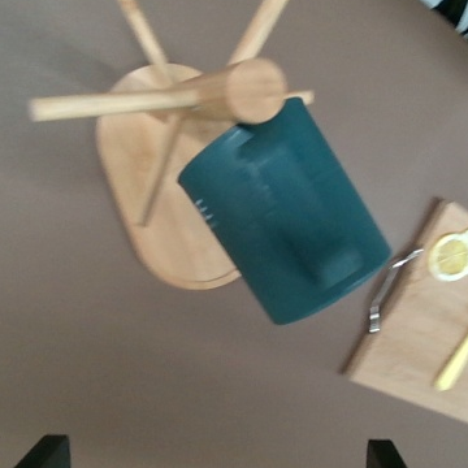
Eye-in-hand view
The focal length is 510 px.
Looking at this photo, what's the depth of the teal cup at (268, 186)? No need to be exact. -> 22 centimetres
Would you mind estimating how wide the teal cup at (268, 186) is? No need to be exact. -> 7 centimetres
